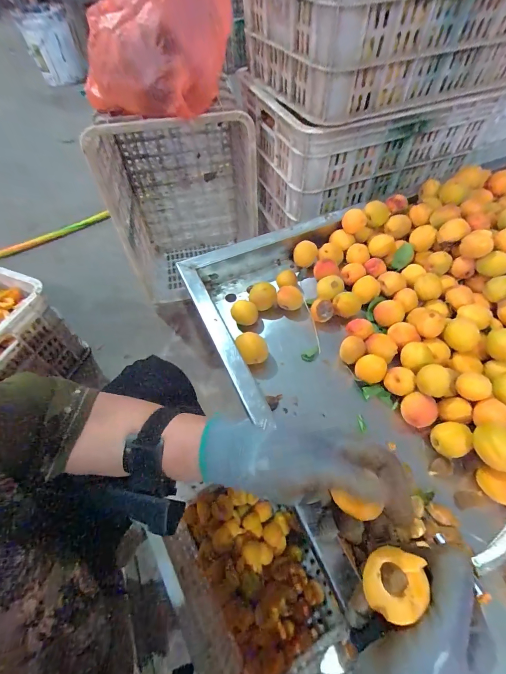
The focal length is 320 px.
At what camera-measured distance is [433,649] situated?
19.4 centimetres

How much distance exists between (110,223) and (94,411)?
1.029m

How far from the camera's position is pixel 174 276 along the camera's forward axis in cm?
102.4

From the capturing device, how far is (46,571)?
9.80 inches

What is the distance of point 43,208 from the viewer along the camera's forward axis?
1.448 m

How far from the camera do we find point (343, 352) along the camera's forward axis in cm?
47.2

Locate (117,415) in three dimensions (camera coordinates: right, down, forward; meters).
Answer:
(-0.125, 0.073, 0.299)

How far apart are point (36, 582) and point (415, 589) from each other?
0.270 m

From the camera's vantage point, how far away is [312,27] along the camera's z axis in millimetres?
519

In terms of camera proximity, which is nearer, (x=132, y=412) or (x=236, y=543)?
(x=132, y=412)

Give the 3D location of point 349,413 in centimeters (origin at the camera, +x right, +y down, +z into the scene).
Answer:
(13.0, 10.3, 43.6)

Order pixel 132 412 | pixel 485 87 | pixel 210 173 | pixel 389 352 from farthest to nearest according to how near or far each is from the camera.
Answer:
pixel 210 173
pixel 485 87
pixel 389 352
pixel 132 412

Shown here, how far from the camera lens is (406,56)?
54.7cm

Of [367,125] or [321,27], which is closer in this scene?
[321,27]

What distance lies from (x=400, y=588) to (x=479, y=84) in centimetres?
87.2

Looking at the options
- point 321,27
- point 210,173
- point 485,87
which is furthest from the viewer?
point 210,173

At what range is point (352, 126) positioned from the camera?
0.580 meters

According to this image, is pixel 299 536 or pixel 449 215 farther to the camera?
pixel 299 536

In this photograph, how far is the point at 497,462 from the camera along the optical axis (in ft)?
1.147

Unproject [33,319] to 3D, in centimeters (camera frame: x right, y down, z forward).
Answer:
(-48.6, -3.8, 71.4)

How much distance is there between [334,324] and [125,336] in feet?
2.471

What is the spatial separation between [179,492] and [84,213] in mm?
1351

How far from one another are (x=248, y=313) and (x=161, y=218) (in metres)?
0.654
